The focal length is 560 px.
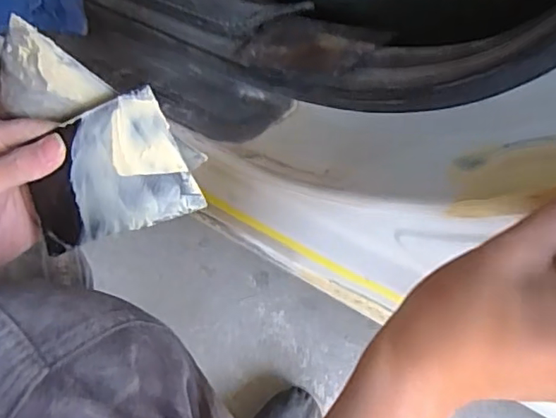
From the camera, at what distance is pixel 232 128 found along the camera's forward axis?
0.51 m

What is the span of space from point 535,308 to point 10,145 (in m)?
0.31

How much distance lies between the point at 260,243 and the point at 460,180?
0.20 meters

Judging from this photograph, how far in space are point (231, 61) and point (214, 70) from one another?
0.02 m

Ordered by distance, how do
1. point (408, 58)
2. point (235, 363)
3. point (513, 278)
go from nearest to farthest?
point (513, 278), point (408, 58), point (235, 363)

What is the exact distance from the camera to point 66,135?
33.6 cm

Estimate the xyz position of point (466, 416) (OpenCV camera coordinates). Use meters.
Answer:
(0.233, 0.257, 0.693)

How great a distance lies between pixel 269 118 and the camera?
1.682 feet

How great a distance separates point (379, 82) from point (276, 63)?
96 millimetres

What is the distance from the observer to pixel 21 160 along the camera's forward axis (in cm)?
33.2

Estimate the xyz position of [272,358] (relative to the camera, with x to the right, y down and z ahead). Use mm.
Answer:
(-7, 196, 736)

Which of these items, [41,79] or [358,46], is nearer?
[41,79]

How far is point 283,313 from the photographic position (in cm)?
75.9

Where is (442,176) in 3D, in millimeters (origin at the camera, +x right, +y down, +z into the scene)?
(118, -23, 400)

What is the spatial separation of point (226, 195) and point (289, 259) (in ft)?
0.29

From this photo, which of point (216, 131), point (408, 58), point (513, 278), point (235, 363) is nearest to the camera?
point (513, 278)

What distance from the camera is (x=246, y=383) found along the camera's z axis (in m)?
0.72

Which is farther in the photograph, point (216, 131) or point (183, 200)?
point (216, 131)

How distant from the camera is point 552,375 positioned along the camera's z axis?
9.18 inches

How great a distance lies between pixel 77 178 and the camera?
34.5cm

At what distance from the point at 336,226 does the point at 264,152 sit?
0.09m

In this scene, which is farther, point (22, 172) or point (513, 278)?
point (22, 172)

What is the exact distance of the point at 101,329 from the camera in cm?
26.7
